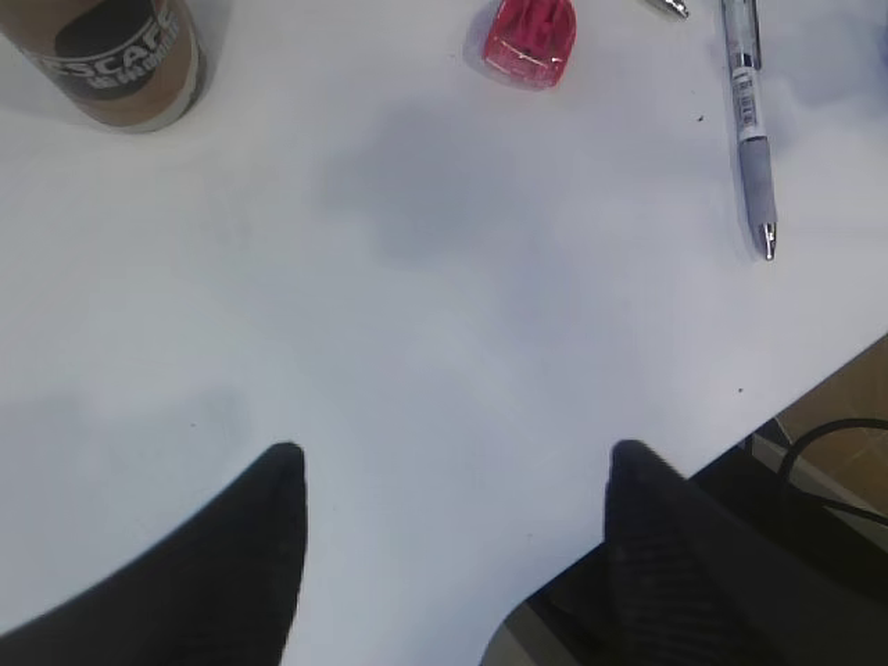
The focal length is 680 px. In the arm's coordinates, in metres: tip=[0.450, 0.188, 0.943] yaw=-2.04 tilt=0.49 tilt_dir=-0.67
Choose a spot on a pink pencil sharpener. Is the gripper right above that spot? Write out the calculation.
Pink pencil sharpener: at (526, 33)
Where the gripper would land: (409, 428)
Error right in the image ≈ 0.047 m
Error up in the image ≈ 0.171 m
Image right, in the arm's axes = (cos(yaw), sin(yaw)) = (cos(-2.04), sin(-2.04)) = (-0.452, -0.892)
Image up, in the arm's axes = (-sin(yaw), cos(yaw)) = (0.892, -0.452)
Move = error right × image right + error up × image up = 0.047 × (-0.452, -0.892) + 0.171 × (0.892, -0.452) = (0.131, -0.119) m
Target = tip + move = (0.450, 0.188) + (0.131, -0.119) = (0.581, 0.069) m
Distance to move = √(0.131² + (-0.119)²) = 0.177 m
Lined up (within 0.02 m)? 0.177 ≥ 0.02, so no
